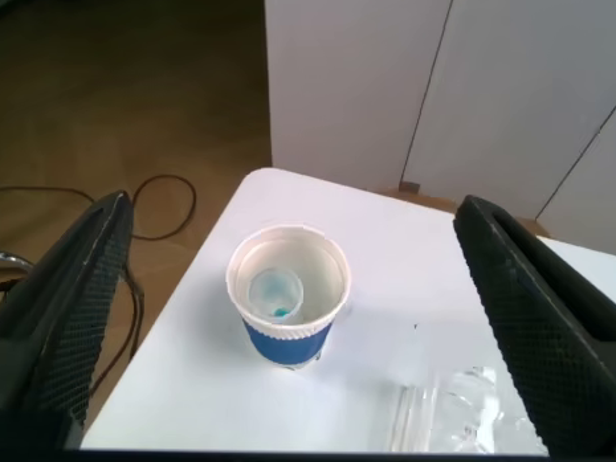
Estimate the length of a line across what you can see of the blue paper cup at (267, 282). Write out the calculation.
Actual span ≈ 7.4 cm
Opposite edges: (229, 262), (334, 316)
Apparent span = √((334 - 229)² + (316 - 262)²) = 118 px
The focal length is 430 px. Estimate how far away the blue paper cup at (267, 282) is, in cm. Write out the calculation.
Depth = focal length × actual span / apparent span = 430 × 7.4 / 118 = 27.0 cm
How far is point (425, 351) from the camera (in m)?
0.324
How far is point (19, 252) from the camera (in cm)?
139.7
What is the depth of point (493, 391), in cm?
30.2
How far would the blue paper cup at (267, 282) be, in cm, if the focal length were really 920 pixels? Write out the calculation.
Depth = focal length × actual span / apparent span = 920 × 7.4 / 118 = 57.7 cm
